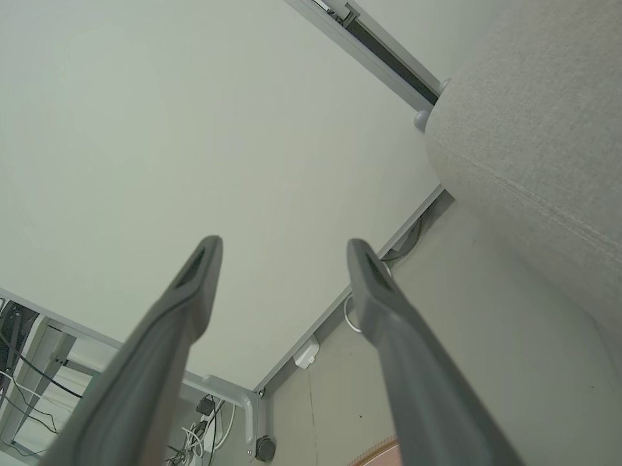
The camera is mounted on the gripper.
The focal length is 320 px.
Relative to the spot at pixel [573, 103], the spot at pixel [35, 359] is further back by 66.1 cm.
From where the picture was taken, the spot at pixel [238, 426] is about 115.2 cm away.
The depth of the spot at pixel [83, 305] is 80.5 cm.
